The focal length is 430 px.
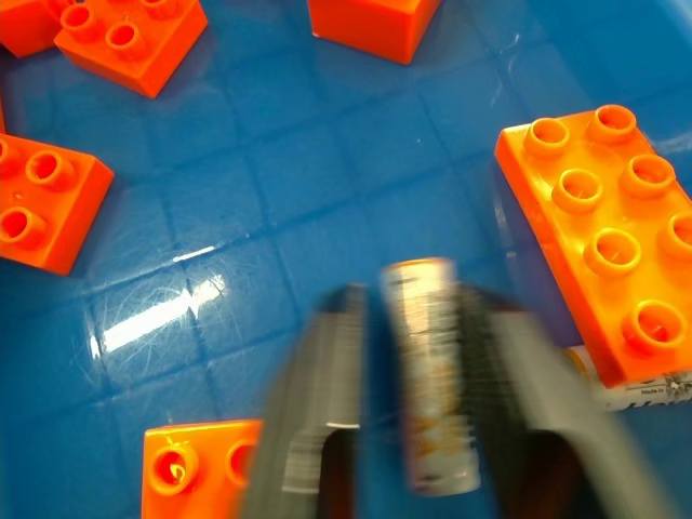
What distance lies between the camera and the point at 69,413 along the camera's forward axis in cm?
10.5

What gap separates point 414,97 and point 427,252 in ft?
0.161

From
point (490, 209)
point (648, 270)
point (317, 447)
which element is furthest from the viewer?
point (490, 209)

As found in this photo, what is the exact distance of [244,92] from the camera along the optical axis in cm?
13.2

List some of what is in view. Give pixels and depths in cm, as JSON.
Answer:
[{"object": "long orange brick", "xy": [607, 237], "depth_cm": 9.0}]

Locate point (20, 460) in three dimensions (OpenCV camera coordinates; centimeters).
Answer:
(-7.7, 4.8, 10.2)

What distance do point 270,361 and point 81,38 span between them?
0.111m

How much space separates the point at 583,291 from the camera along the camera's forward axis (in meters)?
0.090

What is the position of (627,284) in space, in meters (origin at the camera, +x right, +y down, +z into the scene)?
(0.060, 0.005, 0.089)

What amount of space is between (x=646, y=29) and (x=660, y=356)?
108 mm

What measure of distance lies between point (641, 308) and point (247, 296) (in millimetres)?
88

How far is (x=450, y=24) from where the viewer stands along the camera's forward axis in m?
0.135

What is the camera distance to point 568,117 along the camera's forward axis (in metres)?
0.107

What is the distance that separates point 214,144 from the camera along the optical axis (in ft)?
0.415

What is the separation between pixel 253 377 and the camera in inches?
4.15

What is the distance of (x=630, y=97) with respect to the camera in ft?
0.409

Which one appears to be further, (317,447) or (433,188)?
(433,188)

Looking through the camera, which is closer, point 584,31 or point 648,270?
point 648,270
